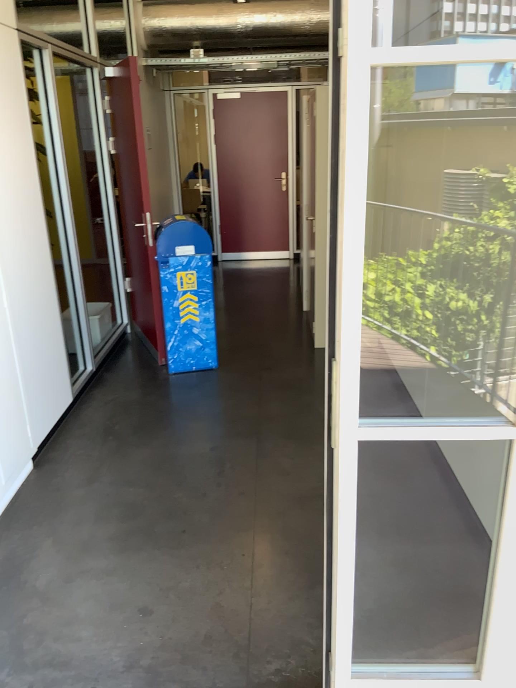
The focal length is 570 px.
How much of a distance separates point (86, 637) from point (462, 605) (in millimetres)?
1313

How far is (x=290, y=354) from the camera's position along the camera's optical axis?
14.3ft

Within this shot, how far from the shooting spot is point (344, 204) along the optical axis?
115 centimetres

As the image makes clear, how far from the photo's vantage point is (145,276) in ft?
14.1

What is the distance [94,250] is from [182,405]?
184cm

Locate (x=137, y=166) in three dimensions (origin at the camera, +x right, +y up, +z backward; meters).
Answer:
(-0.79, 1.12, -3.79)

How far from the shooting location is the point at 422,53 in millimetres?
1041

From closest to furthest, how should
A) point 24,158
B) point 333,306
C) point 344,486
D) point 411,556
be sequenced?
point 333,306 → point 344,486 → point 411,556 → point 24,158

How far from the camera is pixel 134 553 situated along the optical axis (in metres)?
2.34

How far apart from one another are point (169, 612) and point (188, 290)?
2310 mm

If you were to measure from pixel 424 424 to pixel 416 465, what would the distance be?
1.65 metres

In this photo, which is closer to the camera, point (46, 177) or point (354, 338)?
point (354, 338)

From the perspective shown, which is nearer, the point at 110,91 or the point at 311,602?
the point at 311,602

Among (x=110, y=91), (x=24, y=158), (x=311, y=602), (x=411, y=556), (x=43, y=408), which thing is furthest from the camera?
(x=110, y=91)

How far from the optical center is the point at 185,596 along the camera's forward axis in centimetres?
211

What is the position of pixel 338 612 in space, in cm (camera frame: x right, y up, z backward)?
(21, -71, -148)

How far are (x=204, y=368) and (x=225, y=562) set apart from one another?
1.99m

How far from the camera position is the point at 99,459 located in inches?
119

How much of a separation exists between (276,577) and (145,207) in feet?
8.66

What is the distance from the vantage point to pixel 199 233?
12.9ft

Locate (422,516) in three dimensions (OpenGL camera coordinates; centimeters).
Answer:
(70, -77, -245)

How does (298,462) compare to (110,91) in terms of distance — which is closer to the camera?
(298,462)

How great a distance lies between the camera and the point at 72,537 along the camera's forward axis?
2445mm
